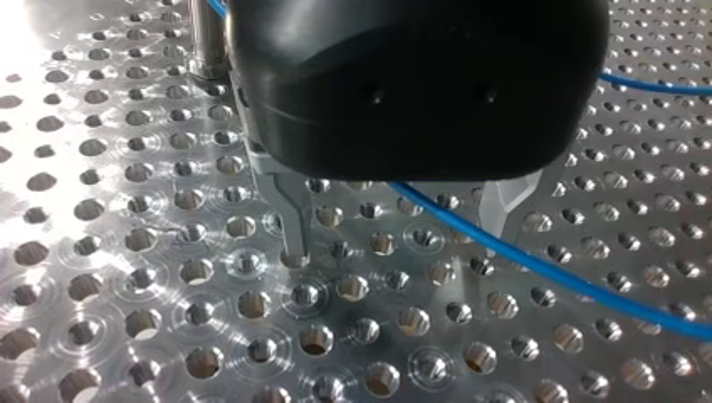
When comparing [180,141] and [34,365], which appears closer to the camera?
[34,365]

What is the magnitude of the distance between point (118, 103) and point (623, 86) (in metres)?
0.222

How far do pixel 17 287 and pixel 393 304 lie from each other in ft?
0.332

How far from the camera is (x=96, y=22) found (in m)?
0.221

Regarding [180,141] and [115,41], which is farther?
[115,41]

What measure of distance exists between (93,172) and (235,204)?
0.047 m

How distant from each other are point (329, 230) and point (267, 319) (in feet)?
0.120

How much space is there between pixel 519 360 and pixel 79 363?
0.371 feet

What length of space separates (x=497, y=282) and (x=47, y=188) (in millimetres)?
142

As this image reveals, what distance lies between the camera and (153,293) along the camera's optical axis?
140 millimetres

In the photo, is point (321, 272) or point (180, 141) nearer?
point (321, 272)

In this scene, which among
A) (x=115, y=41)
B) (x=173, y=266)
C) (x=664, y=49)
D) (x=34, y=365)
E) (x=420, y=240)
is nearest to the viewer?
(x=34, y=365)

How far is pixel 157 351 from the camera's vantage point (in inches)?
5.08

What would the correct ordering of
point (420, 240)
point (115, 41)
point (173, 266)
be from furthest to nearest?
point (115, 41) → point (420, 240) → point (173, 266)

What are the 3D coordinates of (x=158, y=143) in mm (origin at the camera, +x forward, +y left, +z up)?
(178, 71, 26)

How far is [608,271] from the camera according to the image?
166mm

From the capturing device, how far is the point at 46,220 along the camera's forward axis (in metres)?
0.151

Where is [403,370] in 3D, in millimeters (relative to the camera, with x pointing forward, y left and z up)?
(134, -11, -40)

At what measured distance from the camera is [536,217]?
0.179 m

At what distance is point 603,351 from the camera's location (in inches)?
5.75

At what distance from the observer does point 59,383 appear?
0.397ft

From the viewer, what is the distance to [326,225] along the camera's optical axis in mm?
164

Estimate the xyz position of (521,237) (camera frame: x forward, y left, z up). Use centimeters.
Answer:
(17.1, -5.4, -0.7)
